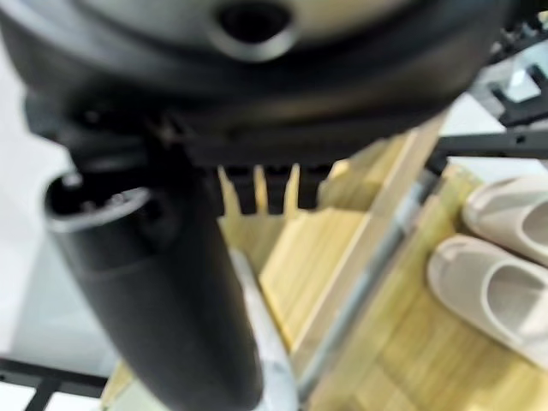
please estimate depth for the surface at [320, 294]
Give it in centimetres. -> 17 centimetres
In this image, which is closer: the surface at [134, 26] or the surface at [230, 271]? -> the surface at [134, 26]
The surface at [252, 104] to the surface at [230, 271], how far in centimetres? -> 5 centimetres
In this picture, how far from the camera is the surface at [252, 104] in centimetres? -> 5 centimetres
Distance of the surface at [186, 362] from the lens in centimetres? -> 8 centimetres
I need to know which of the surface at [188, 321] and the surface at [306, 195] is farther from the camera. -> the surface at [306, 195]
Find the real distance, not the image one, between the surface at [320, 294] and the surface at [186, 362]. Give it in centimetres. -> 11 centimetres
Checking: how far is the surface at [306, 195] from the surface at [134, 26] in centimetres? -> 9 centimetres
